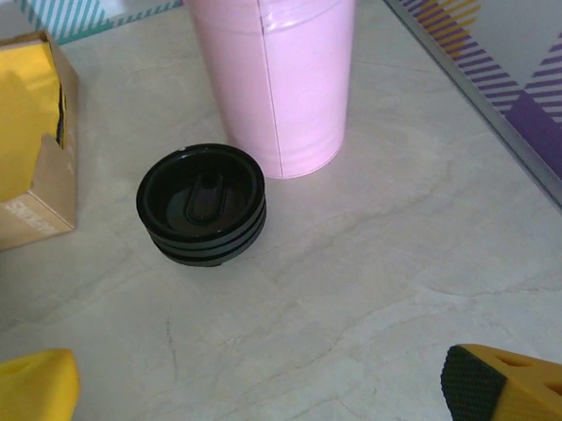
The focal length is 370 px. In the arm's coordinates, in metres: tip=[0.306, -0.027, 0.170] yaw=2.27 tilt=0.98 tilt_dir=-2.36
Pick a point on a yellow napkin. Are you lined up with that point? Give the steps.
Yellow napkin: pixel (8, 85)
Where the gripper would land, going straight down: (291, 409)
Offset right in the image ≈ -0.253 m
Offset up in the image ≈ 0.280 m
Image right, in the arm's axes = (cos(yaw), sin(yaw)) = (cos(2.27), sin(2.27)) = (-0.644, 0.765)
Image up, in the arm's axes = (-sin(yaw), cos(yaw)) = (-0.765, -0.644)
Move = offset right · image right + offset up · image up = -0.253 · (-0.644, 0.765) + 0.280 · (-0.765, -0.644) = (-0.051, -0.374) m
Goal = tip + move = (0.306, -0.027) + (-0.051, -0.374) = (0.255, -0.401) m
Length of the move = √((-0.051)² + (-0.374)²) = 0.377 m
Lined up (within 0.02 m)? 0.377 ≥ 0.02, so no
